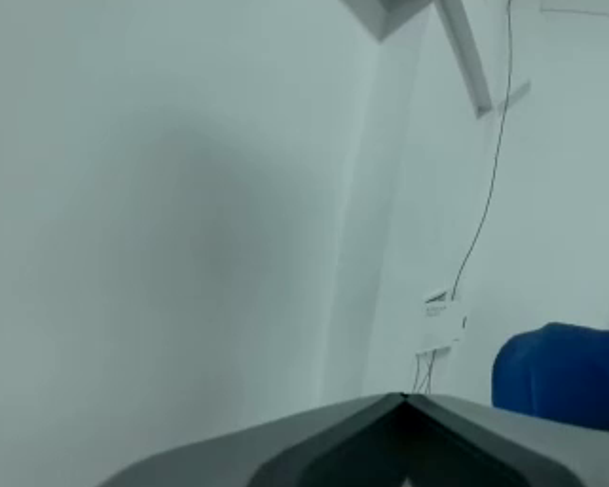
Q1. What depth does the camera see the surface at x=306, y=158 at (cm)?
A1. 52.8cm

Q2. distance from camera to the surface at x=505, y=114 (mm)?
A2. 1022mm

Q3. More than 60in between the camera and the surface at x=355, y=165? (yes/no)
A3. no

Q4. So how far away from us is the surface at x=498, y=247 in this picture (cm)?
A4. 105.6cm

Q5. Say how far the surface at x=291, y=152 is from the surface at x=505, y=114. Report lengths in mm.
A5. 1140mm

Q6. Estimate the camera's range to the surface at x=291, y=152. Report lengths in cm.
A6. 50.0cm

